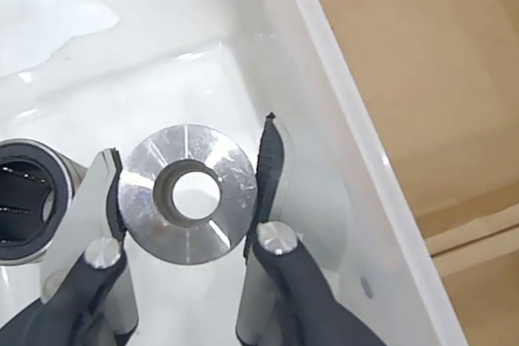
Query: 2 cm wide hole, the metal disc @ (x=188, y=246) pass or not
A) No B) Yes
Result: A
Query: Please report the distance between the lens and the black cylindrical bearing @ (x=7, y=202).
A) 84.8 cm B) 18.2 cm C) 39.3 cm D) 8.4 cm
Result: B
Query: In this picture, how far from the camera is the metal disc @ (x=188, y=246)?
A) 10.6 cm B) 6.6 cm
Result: A
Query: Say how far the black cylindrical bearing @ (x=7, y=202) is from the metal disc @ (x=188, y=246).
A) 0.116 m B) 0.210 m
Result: A
